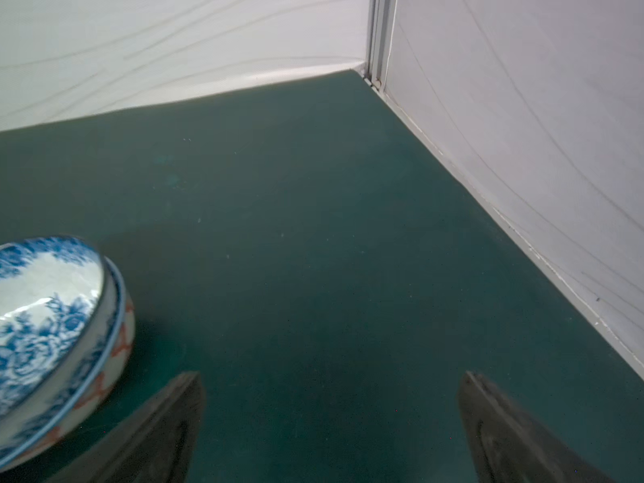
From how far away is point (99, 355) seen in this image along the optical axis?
14.4 cm

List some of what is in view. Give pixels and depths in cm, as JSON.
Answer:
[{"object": "blue-and-white bowl", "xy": [13, 334], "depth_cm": 17.2}]

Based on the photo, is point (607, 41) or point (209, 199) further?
point (209, 199)

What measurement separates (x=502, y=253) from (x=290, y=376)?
0.226 m

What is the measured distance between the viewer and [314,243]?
267 millimetres

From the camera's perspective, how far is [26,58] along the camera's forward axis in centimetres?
34.4

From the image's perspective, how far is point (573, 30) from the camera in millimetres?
208

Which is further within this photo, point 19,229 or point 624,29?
point 19,229

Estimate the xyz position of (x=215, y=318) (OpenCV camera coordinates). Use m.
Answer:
(-0.086, 0.058, 0.219)

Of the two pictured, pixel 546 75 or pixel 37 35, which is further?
pixel 37 35

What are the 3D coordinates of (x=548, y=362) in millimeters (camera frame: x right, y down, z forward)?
(173, 86, 210)

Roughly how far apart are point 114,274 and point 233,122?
0.292 metres

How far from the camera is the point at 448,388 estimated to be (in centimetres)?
19.5

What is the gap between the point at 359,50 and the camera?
18.64 inches

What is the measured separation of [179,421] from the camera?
0.086 m

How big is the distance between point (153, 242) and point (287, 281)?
0.456ft

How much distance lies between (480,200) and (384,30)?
321mm

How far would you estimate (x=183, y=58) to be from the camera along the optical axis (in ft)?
1.307
